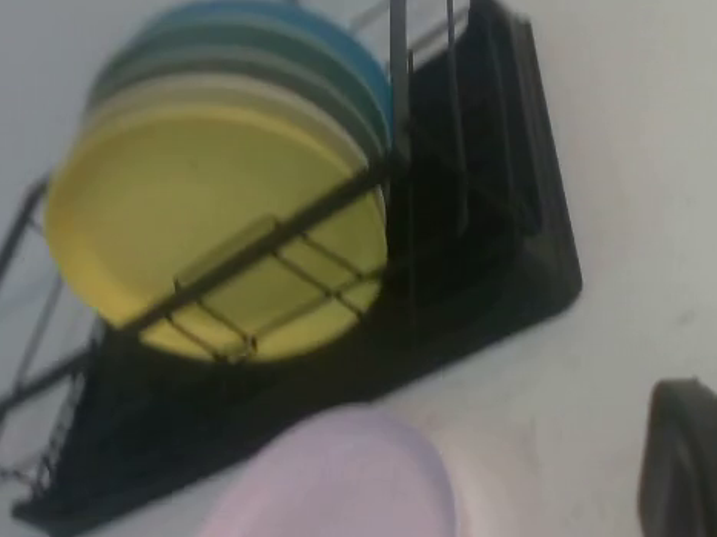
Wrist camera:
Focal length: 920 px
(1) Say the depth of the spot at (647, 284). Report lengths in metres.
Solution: about 0.415 m
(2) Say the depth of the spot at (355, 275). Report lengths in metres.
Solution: about 0.504 m
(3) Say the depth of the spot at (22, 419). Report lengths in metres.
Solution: about 0.839 m
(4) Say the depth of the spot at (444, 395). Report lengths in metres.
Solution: about 0.467 m
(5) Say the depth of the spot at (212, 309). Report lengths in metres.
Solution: about 0.543 m
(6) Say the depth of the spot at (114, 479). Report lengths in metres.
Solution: about 0.593 m
